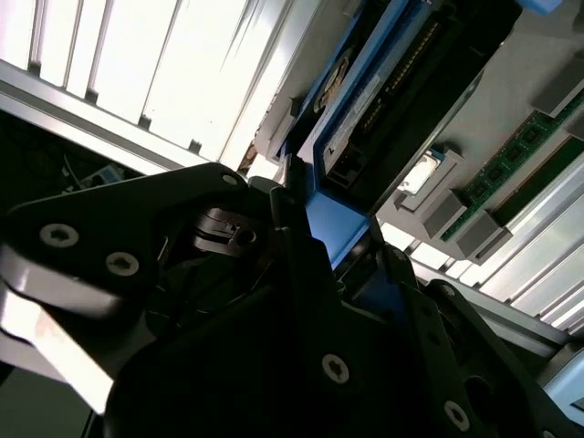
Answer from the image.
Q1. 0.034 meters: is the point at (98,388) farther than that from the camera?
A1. Yes

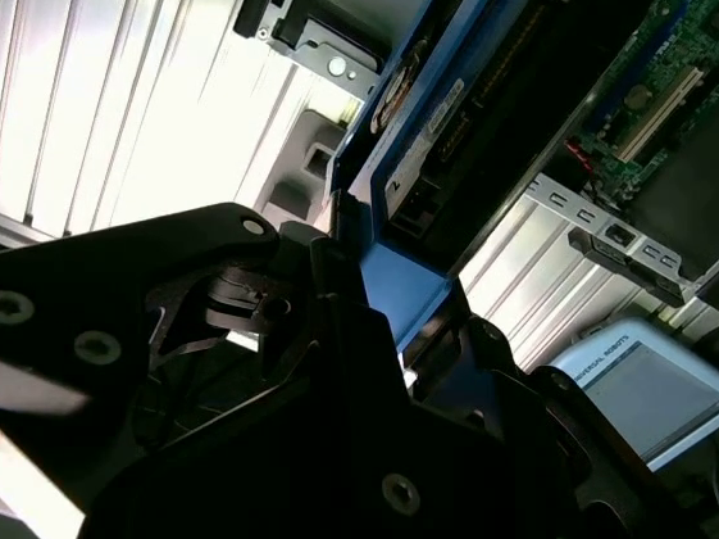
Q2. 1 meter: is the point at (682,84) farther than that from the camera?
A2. No

